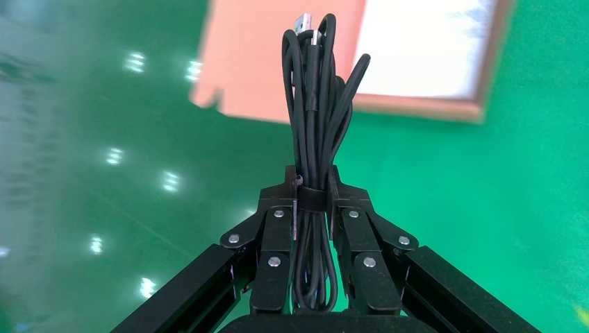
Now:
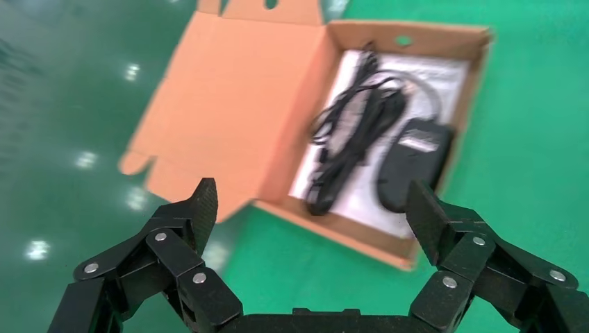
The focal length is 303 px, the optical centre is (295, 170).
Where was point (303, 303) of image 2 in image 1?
[384, 176]
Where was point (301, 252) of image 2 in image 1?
[374, 135]
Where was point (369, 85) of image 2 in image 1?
out of view
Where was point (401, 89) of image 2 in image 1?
out of view
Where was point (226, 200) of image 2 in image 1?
hidden
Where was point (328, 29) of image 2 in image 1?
out of view
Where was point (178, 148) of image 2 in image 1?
[240, 73]
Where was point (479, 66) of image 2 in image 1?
out of view
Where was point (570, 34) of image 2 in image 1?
out of view
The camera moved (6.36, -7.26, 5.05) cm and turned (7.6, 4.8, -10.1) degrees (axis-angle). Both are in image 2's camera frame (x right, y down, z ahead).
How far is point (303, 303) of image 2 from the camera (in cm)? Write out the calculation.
In image 1: (384, 176)
Lens distortion: small
Corrected for the turn = (384, 176) rotated by (-7.6, -4.8, 10.1) degrees = (352, 229)
Parallax in y = 229 − 303 = -74 px
Pixels from centre = 229 − 170 = 59 px
Depth = (focal length × move down − pixels from centre × move ahead) ÷ parallax = (303 × (-7.26) − 59 × 5.05) ÷ (-74) = (-2199.78 − 297.95) ÷ (-74) = -2497.73 ÷ (-74) = 33.8 cm
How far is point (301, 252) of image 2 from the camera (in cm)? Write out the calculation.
In image 1: (374, 135)
Lens distortion: small
Corrected for the turn = (374, 135) rotated by (-7.6, -4.8, 10.1) degrees = (349, 187)
Parallax in y = 187 − 252 = -65 px
Pixels from centre = 187 − 170 = 17 px
Depth = (focal length × move down − pixels from centre × move ahead) ÷ parallax = (303 × (-7.26) − 17 × 5.05) ÷ (-65) = (-2199.78 − 85.85) ÷ (-65) = -2285.63 ÷ (-65) = 35.2 cm
